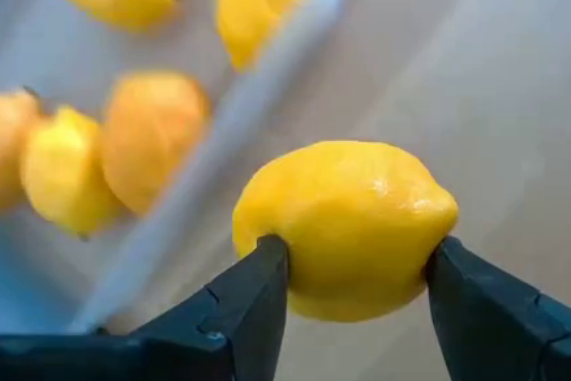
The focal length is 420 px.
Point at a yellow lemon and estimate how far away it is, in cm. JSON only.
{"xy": [73, 201], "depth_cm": 21.8}
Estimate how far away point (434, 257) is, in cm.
10.0
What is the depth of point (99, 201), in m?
0.23
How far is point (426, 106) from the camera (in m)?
0.24
